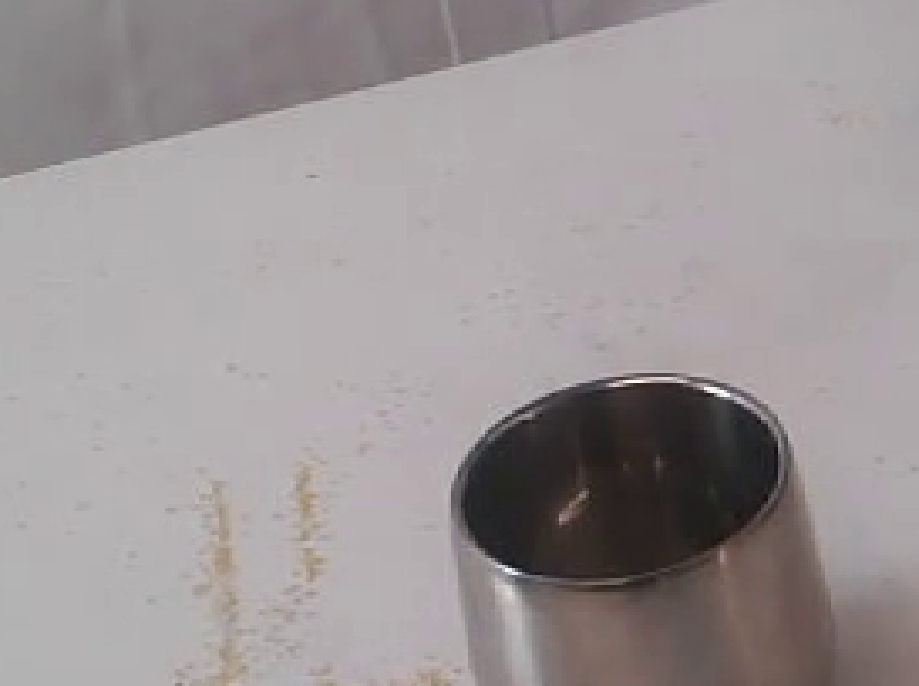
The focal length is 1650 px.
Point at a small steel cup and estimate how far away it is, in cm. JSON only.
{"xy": [631, 529], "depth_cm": 35.2}
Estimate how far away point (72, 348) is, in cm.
56.2
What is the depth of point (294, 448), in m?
0.48
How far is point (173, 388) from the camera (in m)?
0.52
